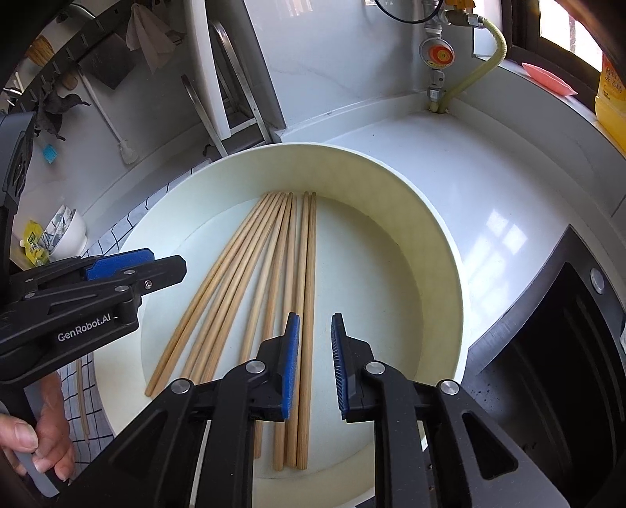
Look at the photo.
### pixel <492, 194> further than 50 centimeters from cam
Write 1 for yes and 0 for no.
0

### pixel <241, 341> further than 40 centimeters from cam
Write 1 for yes and 0 for no.
0

### pixel <481, 321> further than 30 centimeters from cam
Write 1 for yes and 0 for no.
0

### pixel <416, 179> further than 20 centimeters from cam
Write 1 for yes and 0 for no.
1

### pixel <450, 190> further than 10 centimeters from cam
Write 1 for yes and 0 for no.
1

